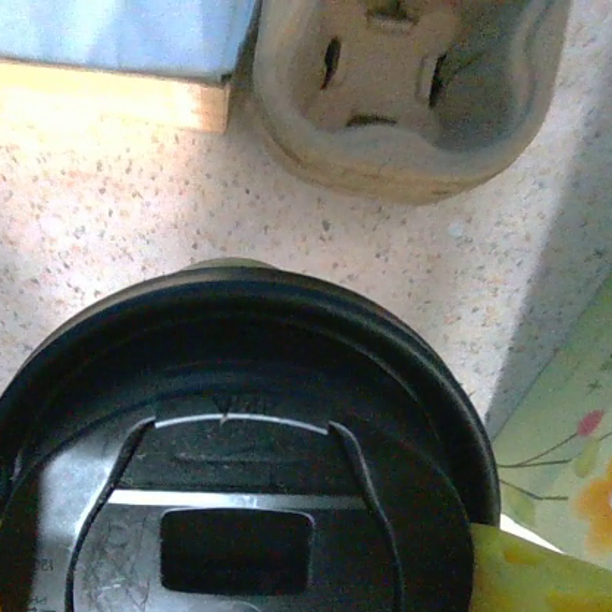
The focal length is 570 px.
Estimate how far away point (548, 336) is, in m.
0.282
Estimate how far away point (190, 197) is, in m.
0.277
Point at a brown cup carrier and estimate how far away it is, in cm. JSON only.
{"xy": [410, 102], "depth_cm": 23.8}
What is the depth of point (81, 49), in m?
0.235
